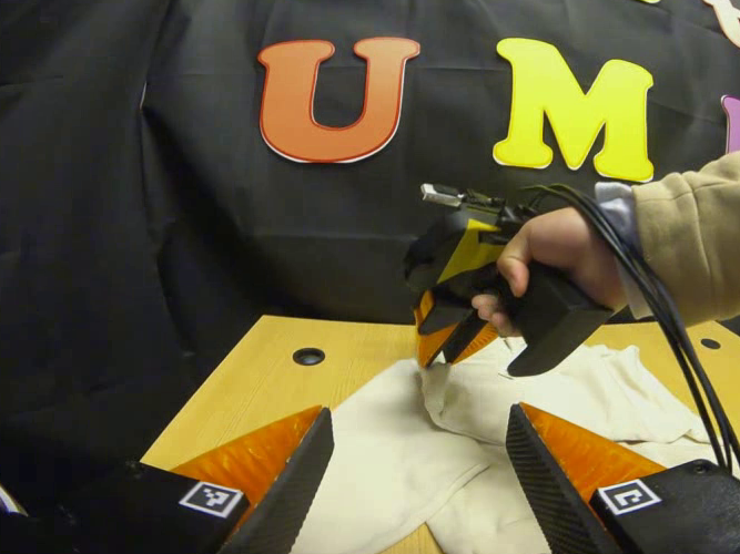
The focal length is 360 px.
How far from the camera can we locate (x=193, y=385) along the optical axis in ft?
2.62

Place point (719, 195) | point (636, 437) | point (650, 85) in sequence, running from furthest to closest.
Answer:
1. point (650, 85)
2. point (636, 437)
3. point (719, 195)

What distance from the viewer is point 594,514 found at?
0.186ft

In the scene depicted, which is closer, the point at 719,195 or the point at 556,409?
the point at 719,195

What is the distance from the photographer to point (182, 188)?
63.6 centimetres

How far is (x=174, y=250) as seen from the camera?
68.7cm

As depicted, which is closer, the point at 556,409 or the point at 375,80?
the point at 556,409

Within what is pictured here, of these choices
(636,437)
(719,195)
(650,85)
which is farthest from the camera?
(650,85)

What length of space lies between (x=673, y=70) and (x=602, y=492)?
907 mm

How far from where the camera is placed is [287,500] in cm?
8.8

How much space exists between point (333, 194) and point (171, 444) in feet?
1.71

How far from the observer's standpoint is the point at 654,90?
0.45 meters

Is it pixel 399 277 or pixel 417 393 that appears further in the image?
pixel 399 277

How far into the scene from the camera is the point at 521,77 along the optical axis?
50.1 cm

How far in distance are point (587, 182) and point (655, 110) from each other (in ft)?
0.86

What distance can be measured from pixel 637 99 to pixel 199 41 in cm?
91.9

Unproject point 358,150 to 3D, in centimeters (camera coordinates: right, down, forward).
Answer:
(-2.5, -25.5, 59.5)

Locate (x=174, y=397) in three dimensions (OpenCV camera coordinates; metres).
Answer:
(-0.508, 0.342, 0.758)

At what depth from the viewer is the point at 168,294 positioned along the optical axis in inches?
28.39

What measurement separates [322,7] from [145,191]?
55.7cm

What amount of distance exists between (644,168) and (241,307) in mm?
896

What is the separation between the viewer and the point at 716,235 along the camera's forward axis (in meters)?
0.12

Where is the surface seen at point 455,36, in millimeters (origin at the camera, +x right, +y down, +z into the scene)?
(138, -513, 504)
